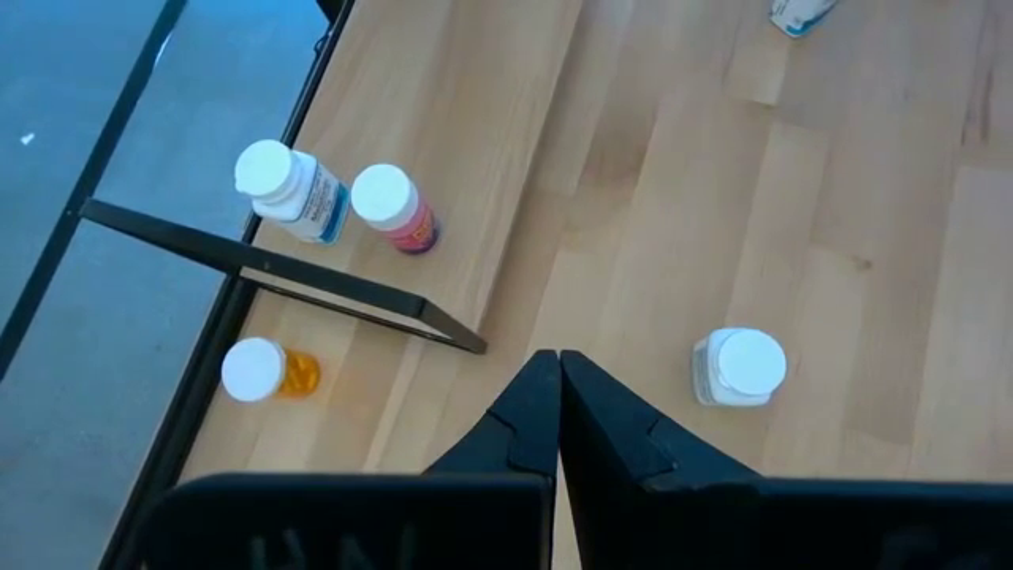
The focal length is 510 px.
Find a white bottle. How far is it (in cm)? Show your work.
Pixel: (296, 192)
Edges: (240, 158), (343, 220)
Span in the image = sqrt((343 - 240)^2 + (220 - 158)^2) = 120 px
Physical span: about 8.5 cm
Depth = focal length * physical span / span in the image = 510 * 8.5 / 120 = 36.1 cm
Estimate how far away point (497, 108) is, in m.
0.41
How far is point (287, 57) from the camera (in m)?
1.47
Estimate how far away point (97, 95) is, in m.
1.52
